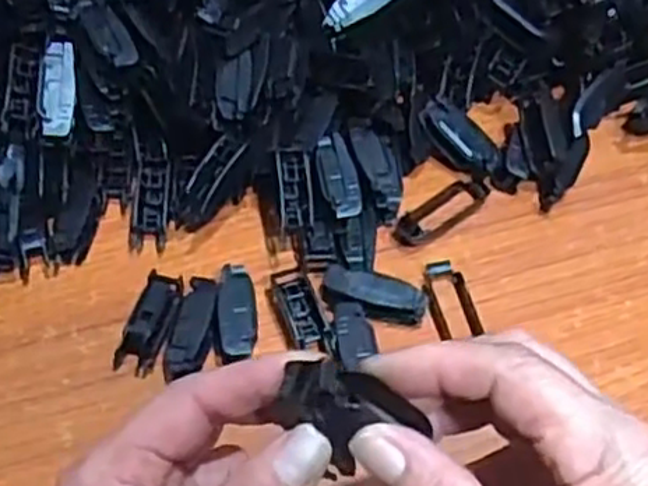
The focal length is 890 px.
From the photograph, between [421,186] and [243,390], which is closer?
[243,390]

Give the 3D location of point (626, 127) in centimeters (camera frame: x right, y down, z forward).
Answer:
(16.5, -6.3, 49.6)

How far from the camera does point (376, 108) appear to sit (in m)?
0.464

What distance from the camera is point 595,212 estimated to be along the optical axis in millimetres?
458

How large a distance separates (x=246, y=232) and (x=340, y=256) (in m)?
0.053

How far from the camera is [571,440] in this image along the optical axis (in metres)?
0.249

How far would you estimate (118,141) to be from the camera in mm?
455

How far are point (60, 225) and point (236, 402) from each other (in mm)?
181

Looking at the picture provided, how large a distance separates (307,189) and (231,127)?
5.0 cm

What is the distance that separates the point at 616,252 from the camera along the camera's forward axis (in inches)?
17.48

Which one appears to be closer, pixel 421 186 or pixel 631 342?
pixel 631 342

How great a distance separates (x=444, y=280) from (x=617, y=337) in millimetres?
83

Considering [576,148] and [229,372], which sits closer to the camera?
[229,372]

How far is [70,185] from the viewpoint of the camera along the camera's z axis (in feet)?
1.437

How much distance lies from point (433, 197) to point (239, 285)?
11.4 centimetres

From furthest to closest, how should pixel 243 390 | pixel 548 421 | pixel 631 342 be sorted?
pixel 631 342 > pixel 243 390 > pixel 548 421

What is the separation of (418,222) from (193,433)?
8.00 inches

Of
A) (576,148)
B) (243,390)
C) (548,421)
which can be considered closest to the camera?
(548,421)

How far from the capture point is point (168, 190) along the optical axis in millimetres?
445

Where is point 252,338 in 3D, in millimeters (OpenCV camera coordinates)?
(-33, 44, 405)

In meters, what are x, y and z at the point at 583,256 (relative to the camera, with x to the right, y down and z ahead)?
(0.127, 0.007, 0.443)

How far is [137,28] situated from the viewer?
43.3cm

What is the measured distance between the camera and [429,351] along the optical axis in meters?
0.278
